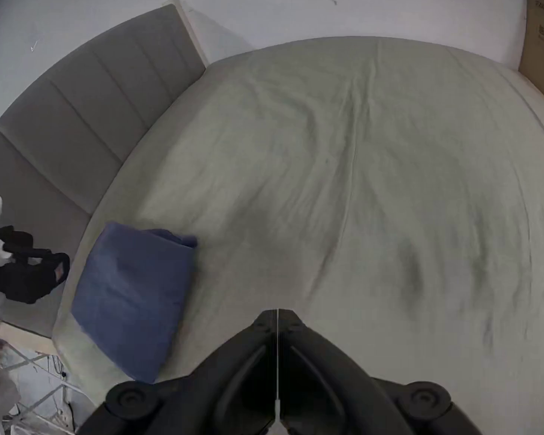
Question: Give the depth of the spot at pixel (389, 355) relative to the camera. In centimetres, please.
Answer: 13.9cm

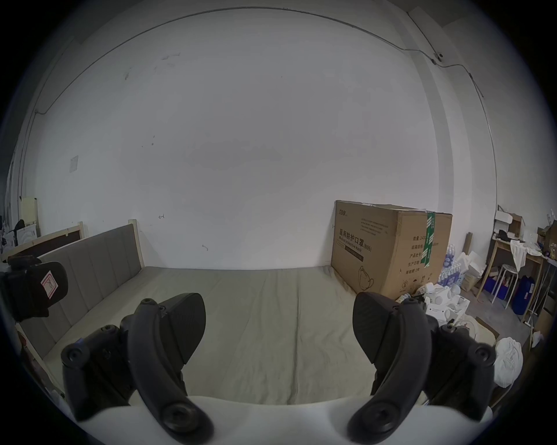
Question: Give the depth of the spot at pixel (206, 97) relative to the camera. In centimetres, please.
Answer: 87.7cm

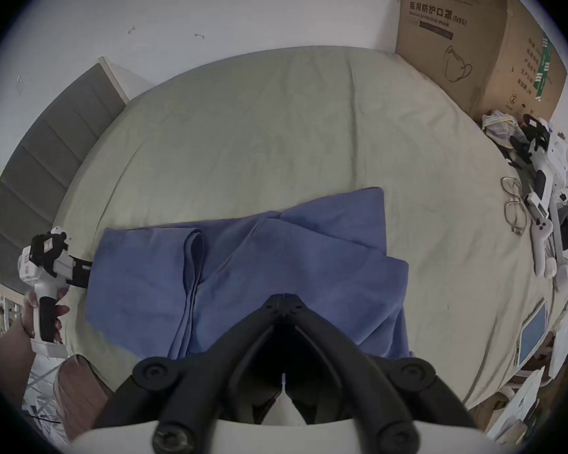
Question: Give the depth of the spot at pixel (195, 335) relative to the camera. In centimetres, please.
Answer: 18.5cm

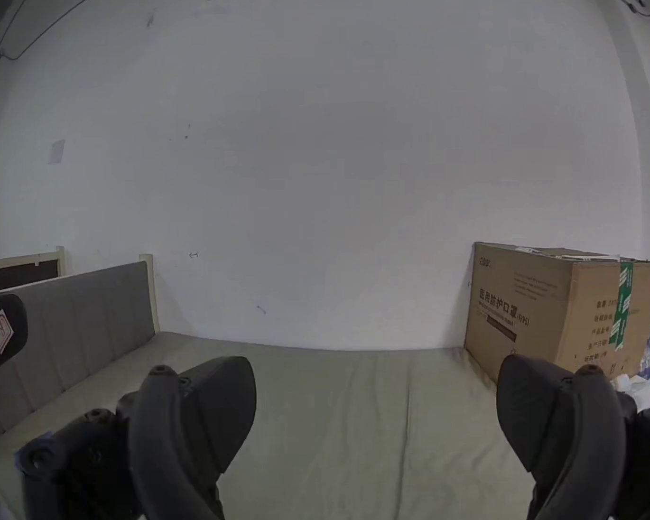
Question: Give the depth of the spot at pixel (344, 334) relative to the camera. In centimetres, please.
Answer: 114.8cm

